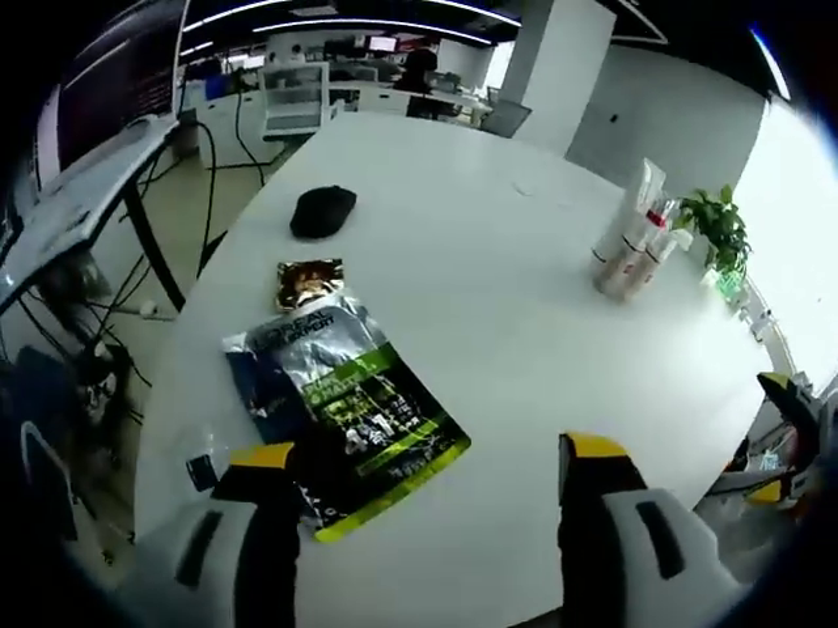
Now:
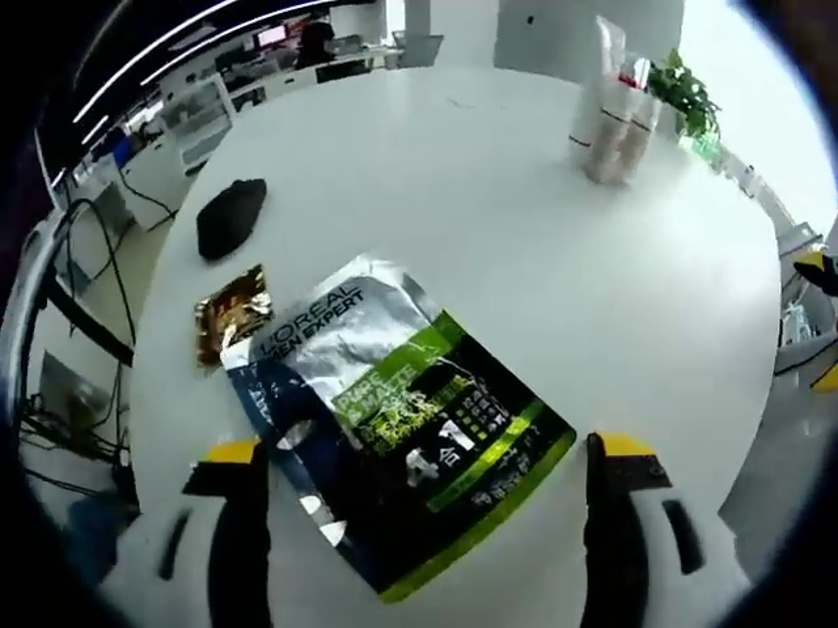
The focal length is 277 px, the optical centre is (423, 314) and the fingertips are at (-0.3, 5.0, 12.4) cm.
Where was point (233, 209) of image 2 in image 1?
[328, 206]
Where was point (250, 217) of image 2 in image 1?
[339, 219]
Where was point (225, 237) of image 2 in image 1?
[317, 225]
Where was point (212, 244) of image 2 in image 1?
[305, 224]
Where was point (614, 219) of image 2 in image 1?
[607, 330]
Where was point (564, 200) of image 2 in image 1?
[568, 300]
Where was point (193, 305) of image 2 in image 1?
[276, 262]
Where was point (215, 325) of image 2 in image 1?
[296, 285]
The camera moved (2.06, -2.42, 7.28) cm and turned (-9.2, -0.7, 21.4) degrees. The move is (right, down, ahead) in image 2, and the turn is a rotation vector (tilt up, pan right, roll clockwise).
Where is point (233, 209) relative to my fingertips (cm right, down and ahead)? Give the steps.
Same point in image 1: (328, 206)
Lens distortion: too large to triangulate
Depth ≈ 18.4 cm
Right of the camera ≈ -16.3 cm
Down from the camera ≈ -8.9 cm
From the fingertips = (right, down, depth) − fingertips = (-16.3, -8.9, 18.4) − (-0.3, 5.0, 12.4) = (-16.0, -13.9, 6.0) cm
Is that point where the fingertips would close? no
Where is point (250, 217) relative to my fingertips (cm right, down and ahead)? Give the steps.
Same point in image 1: (339, 219)
Lens distortion: too large to triangulate
Depth ≈ 19.6 cm
Right of the camera ≈ -15.0 cm
Down from the camera ≈ -8.4 cm
From the fingertips = (right, down, depth) − fingertips = (-15.0, -8.4, 19.6) − (-0.3, 5.0, 12.4) = (-14.7, -13.4, 7.2) cm
Is that point where the fingertips would close? no
